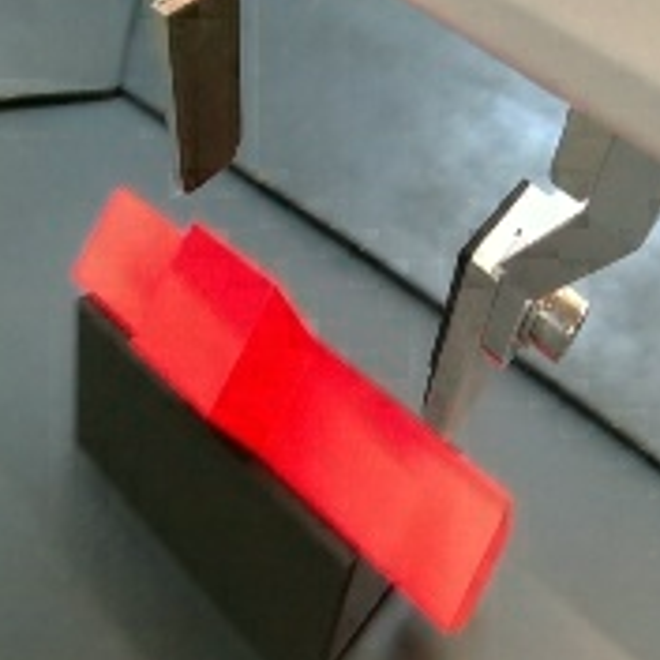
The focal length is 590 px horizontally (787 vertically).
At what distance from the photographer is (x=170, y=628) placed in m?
0.180

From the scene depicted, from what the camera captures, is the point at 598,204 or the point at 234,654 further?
the point at 234,654

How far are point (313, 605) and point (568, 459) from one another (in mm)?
197

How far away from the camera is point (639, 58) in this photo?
0.197 ft

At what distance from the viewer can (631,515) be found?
0.295 meters

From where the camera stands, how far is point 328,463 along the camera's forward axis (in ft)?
0.539

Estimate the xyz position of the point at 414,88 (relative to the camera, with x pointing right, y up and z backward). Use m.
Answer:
(0.059, 0.129, -0.437)

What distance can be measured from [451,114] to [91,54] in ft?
0.992

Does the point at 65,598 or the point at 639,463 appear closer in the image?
the point at 65,598

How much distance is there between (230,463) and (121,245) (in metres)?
0.076

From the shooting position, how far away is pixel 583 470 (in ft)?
1.016

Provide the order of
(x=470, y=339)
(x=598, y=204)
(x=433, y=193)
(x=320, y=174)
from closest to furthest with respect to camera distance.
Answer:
(x=598, y=204) → (x=470, y=339) → (x=433, y=193) → (x=320, y=174)

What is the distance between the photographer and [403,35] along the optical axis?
0.452 metres

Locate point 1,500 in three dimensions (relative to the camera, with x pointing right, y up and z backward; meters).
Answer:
(-0.116, -0.045, -0.194)

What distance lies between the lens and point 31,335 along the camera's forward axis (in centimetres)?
26.1

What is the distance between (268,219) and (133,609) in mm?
273

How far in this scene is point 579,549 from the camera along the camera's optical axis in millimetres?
265

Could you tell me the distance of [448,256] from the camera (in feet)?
1.284

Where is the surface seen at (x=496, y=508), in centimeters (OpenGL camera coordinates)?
(4.2, -3.4, -15.0)

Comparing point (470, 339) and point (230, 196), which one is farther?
point (230, 196)

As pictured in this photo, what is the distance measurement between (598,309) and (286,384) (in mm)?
256

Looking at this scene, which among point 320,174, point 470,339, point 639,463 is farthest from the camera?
point 320,174

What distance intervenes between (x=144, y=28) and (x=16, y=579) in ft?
1.470
